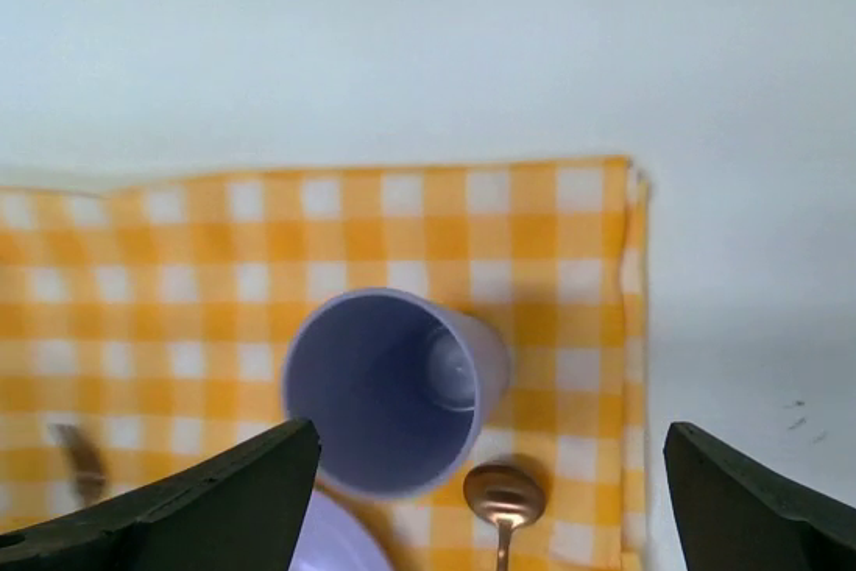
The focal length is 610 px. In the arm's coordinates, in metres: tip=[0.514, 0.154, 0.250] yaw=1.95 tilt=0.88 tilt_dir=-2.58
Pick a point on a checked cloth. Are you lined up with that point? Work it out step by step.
Checked cloth: pixel (156, 251)
Going straight down, the gripper lands at: (580, 386)
Error right in the picture ≈ -0.276 m
Error up in the picture ≈ 0.083 m
Picture right, in the arm's axes = (cos(yaw), sin(yaw)) = (cos(1.95), sin(1.95)) = (-0.370, 0.929)
Picture up, in the arm's axes = (-sin(yaw), cos(yaw)) = (-0.929, -0.370)
Move = error right × picture right + error up × picture up = -0.276 × (-0.370, 0.929) + 0.083 × (-0.929, -0.370) = (0.025, -0.287) m
Target = tip + move = (0.514, 0.154) + (0.025, -0.287) = (0.539, -0.133) m
Length of the move = √(0.025² + (-0.287)²) = 0.288 m
Lined up (within 0.02 m)? 0.288 ≥ 0.02, so no
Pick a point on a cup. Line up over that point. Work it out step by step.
Cup: pixel (390, 389)
Going straight down, the gripper lands at: (580, 386)
Error right in the picture ≈ -0.097 m
Error up in the picture ≈ -0.001 m
Picture right, in the arm's axes = (cos(yaw), sin(yaw)) = (cos(1.95), sin(1.95)) = (-0.370, 0.929)
Picture up, in the arm's axes = (-sin(yaw), cos(yaw)) = (-0.929, -0.370)
Move = error right × picture right + error up × picture up = -0.097 × (-0.370, 0.929) + (-0.001) × (-0.929, -0.370) = (0.037, -0.090) m
Target = tip + move = (0.514, 0.154) + (0.037, -0.090) = (0.551, 0.064) m
Length of the move = √(0.037² + (-0.090)²) = 0.097 m
Lined up to begin with (within 0.02 m)? 0.097 ≥ 0.02, so no
